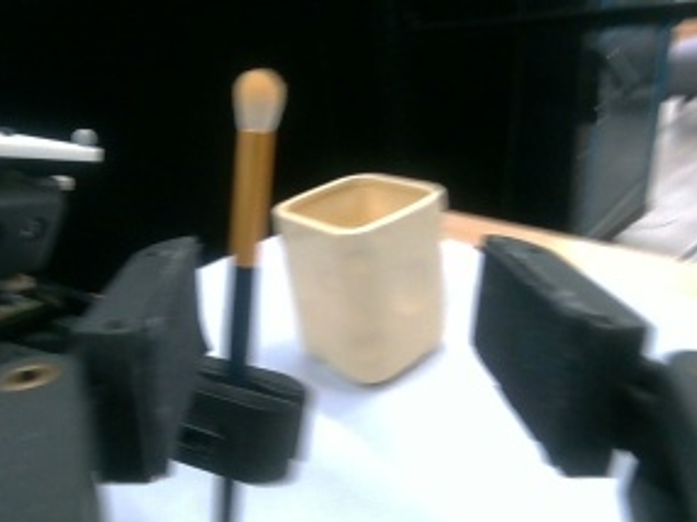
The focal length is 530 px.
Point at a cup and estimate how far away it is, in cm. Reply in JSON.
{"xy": [357, 250], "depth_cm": 28.6}
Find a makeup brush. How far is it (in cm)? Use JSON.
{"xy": [254, 176], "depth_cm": 14.1}
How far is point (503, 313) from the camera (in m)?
0.10
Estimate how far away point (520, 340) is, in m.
0.09
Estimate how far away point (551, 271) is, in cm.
9.3
